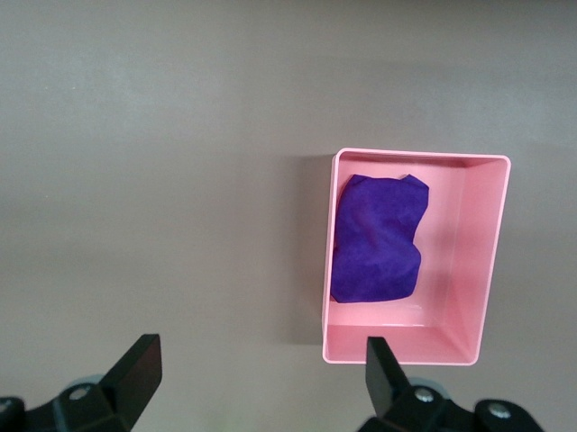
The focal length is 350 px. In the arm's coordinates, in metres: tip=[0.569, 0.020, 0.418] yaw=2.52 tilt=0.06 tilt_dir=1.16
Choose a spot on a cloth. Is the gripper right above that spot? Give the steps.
Cloth: at (378, 238)
Spot straight below the gripper: (278, 210)
Error right in the image: about 0.161 m
Error up in the image: about -0.045 m
Image right, in the arm's axes = (cos(yaw), sin(yaw)) = (cos(2.52), sin(2.52)) = (-0.813, 0.582)
Image up, in the arm's axes = (-sin(yaw), cos(yaw)) = (-0.582, -0.813)
Move = error right * image right + error up * image up = 0.161 * (-0.813, 0.582) + (-0.045) * (-0.582, -0.813) = (-0.105, 0.130) m
Goal = tip + move = (0.569, 0.020) + (-0.105, 0.130) = (0.464, 0.150) m
Distance to move = sqrt((-0.105)^2 + 0.130^2) = 0.167 m
Lined up (within 0.02 m)? 0.167 >= 0.02, so no
